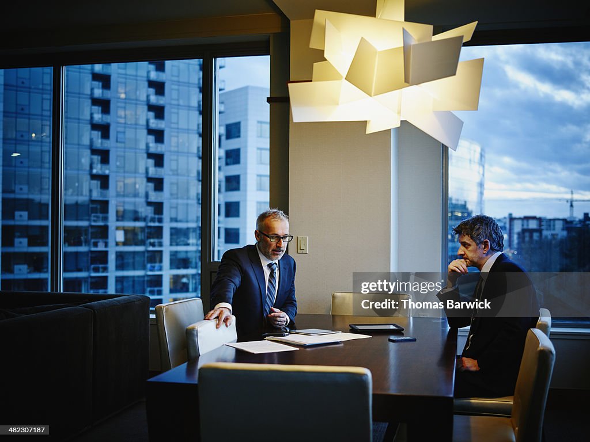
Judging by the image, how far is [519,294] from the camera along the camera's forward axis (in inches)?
102

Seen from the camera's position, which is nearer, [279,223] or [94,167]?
[279,223]

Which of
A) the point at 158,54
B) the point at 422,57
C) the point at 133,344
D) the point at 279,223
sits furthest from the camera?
the point at 158,54

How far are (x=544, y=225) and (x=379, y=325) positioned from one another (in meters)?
2.04

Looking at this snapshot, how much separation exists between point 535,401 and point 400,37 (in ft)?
4.28

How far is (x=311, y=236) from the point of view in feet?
13.3

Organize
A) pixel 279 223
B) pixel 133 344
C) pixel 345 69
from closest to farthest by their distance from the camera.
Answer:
pixel 345 69
pixel 279 223
pixel 133 344

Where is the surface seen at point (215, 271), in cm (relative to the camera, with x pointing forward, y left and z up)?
(462, 64, -41)

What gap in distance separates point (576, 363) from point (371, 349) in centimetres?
236

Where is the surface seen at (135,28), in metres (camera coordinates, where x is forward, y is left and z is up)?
(4.64, 1.30, 1.58)

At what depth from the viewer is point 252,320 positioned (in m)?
3.01

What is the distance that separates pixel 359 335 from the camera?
104 inches

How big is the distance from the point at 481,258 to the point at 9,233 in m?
4.17

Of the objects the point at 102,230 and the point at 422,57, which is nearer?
the point at 422,57

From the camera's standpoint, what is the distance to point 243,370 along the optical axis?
4.53 ft

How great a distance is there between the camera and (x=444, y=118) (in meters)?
2.34

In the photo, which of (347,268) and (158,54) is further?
(158,54)

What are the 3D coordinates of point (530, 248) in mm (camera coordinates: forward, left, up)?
(4242, -1757, -204)

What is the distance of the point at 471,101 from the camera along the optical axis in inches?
86.4

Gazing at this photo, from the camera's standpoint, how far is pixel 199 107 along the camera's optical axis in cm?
479

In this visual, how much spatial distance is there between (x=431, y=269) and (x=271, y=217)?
172cm

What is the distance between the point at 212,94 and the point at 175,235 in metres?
1.22

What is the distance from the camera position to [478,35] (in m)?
4.28
